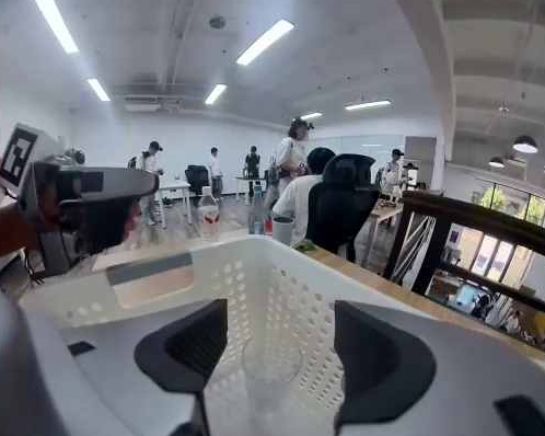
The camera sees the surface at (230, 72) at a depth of 3550 millimetres.
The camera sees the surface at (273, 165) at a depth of 1931 millimetres.
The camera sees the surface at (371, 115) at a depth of 4141 millimetres.
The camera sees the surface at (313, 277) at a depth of 151 millimetres.
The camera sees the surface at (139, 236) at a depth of 2773 millimetres.
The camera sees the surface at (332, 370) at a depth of 140 millimetres.
